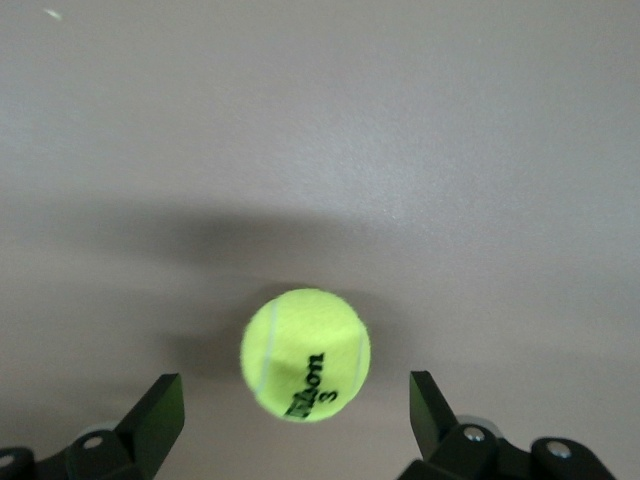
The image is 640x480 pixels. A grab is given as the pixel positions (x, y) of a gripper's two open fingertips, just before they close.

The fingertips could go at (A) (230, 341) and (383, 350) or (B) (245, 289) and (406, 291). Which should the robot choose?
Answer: A

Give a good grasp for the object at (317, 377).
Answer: [[227, 343], [386, 348]]

